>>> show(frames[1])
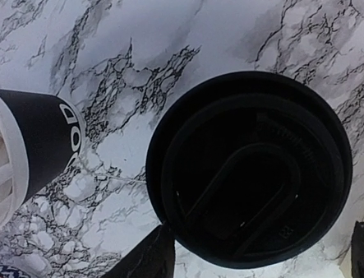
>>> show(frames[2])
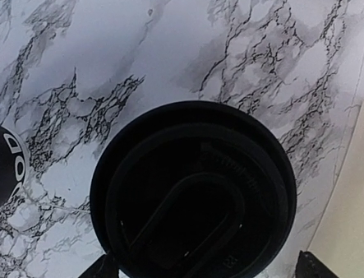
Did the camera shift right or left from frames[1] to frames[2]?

Right

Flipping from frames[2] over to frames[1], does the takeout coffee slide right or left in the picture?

Right

